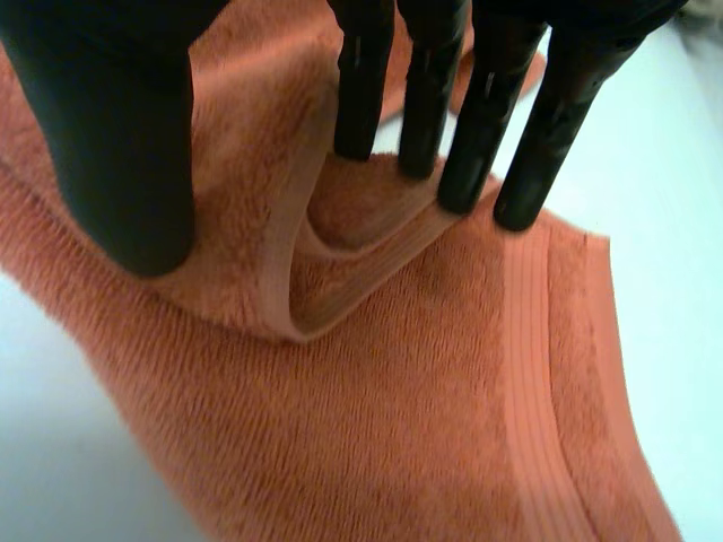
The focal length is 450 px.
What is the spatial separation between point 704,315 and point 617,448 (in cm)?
17.6

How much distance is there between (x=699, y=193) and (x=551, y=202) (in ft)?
0.71

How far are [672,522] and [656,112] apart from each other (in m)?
0.36

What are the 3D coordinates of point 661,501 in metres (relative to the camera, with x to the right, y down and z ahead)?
(0.143, 0.111, 0.208)

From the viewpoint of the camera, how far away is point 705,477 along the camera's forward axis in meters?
0.24

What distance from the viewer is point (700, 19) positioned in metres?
0.61

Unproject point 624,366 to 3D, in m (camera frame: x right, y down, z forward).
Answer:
(0.147, 0.055, 0.244)

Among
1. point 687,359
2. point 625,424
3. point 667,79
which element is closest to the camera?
point 625,424

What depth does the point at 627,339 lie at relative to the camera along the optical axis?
255 millimetres

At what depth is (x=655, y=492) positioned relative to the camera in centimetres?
20.7

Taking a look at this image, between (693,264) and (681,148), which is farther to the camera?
(681,148)

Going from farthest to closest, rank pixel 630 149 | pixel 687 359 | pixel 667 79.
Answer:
pixel 667 79, pixel 630 149, pixel 687 359

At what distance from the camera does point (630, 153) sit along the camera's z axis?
0.35 meters

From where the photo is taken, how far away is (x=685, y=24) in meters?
0.57

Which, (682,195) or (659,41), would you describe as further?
(659,41)

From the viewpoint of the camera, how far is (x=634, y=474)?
0.20 m

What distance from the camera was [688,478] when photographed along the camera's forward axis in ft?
0.77

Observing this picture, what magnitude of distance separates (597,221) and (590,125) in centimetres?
9.5

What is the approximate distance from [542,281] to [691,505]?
14.0 centimetres

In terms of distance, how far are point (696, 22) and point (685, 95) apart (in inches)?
8.78

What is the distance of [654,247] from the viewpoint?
1.021 feet

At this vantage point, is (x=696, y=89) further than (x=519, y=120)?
Yes

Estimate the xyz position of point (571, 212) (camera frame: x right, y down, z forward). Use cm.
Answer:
(13.4, -3.4, 27.8)
